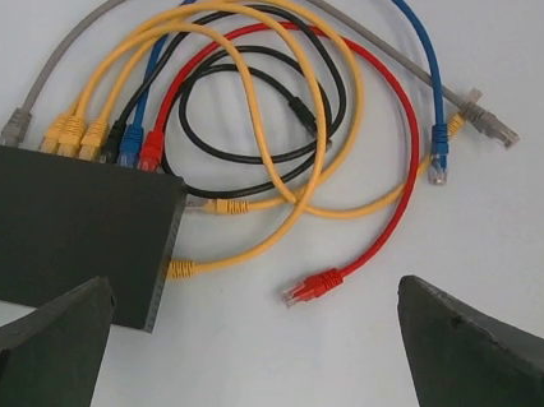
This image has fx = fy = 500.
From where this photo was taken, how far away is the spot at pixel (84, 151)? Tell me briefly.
Looking through the camera, the spot at pixel (84, 151) is about 13.2 inches away.
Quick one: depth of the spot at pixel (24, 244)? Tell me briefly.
The spot at pixel (24, 244) is at a depth of 11.9 inches.
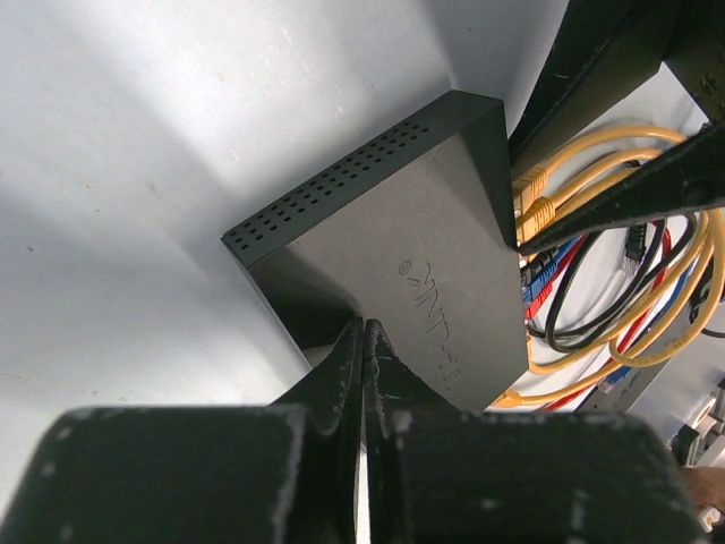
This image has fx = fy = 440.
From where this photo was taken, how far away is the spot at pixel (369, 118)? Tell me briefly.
Looking through the camera, the spot at pixel (369, 118) is about 5.8 inches away.
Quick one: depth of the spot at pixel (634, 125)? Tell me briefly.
The spot at pixel (634, 125) is at a depth of 9.5 inches.
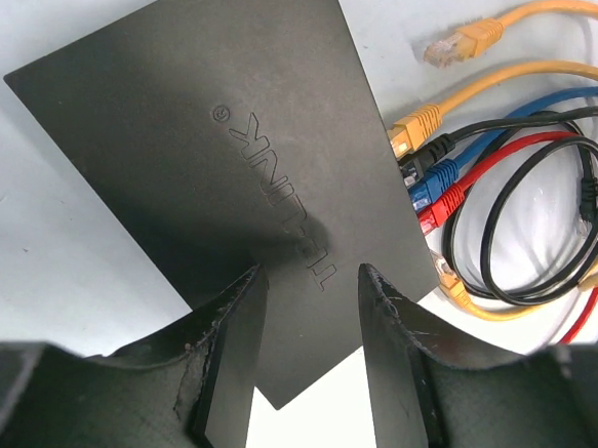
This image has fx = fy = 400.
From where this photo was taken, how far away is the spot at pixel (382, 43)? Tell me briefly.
Looking through the camera, the spot at pixel (382, 43) is about 6.7 inches away.
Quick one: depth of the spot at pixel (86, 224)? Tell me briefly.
The spot at pixel (86, 224) is at a depth of 5.7 inches.
